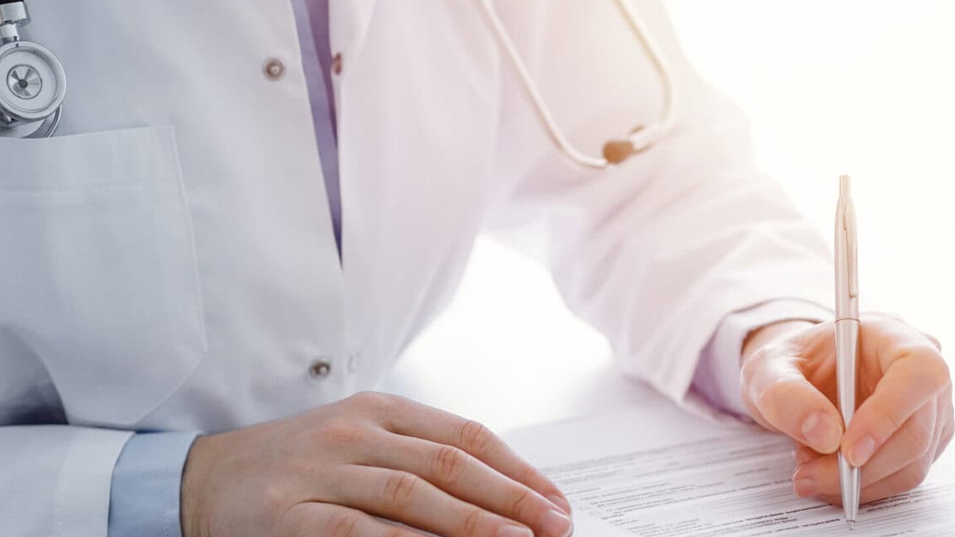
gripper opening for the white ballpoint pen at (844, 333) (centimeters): 0.8
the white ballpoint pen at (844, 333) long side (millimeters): 140
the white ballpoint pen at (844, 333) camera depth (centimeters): 72.6
